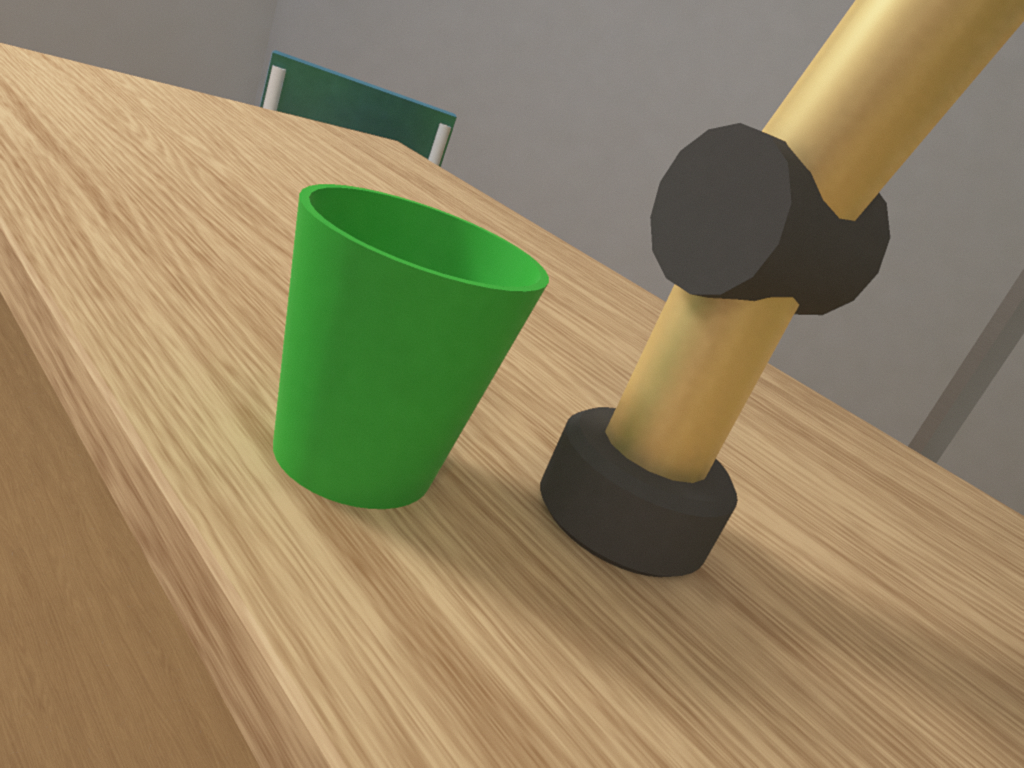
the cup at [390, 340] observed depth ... 220 mm
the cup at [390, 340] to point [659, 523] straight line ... 114 mm
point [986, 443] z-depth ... 2938 mm
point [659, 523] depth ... 266 mm
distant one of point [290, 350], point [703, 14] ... point [703, 14]
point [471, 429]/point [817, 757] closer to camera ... point [817, 757]
